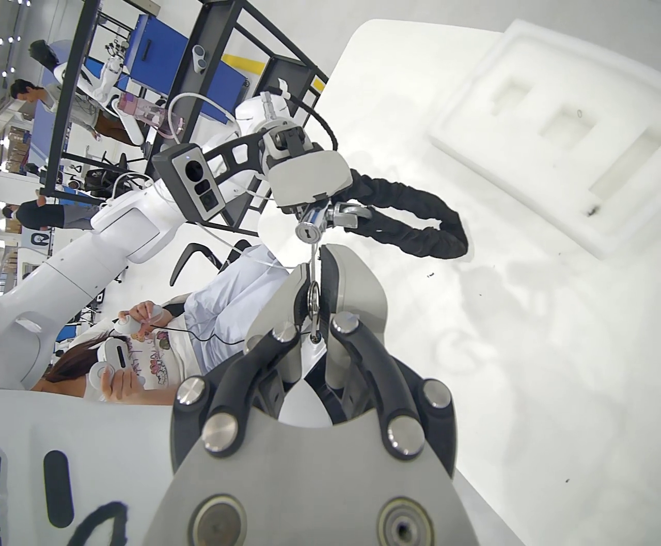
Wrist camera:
[request] Tell me if the key located at (x=312, y=290) is beyond 8 cm from the camera.
Options: Yes | No
[reply] Yes
[request] Please estimate how far the key located at (x=312, y=290) lies from the white foam tray located at (x=542, y=130).
Options: 40.7 cm | 67.1 cm
[reply] 40.7 cm
[request] I need to know if the surface at (x=566, y=424) is closer than 10 cm to the camera.
Options: Yes | No
[reply] No
[request] hey which is further back, the white foam tray located at (x=542, y=130) or the surface at (x=263, y=400)
Options: the white foam tray located at (x=542, y=130) | the surface at (x=263, y=400)
[reply] the white foam tray located at (x=542, y=130)
[request] Are the camera and the surface at (x=142, y=74) separated by more than 70 cm?
Options: Yes | No
[reply] Yes
[request] Would you say the surface at (x=238, y=35) is behind the surface at (x=146, y=309), depth-wise, from the camera's view?
Options: Yes | No
[reply] Yes
[request] Is the surface at (x=324, y=294) or the surface at (x=545, y=245) the nearer one?
Options: the surface at (x=324, y=294) | the surface at (x=545, y=245)
[reply] the surface at (x=324, y=294)
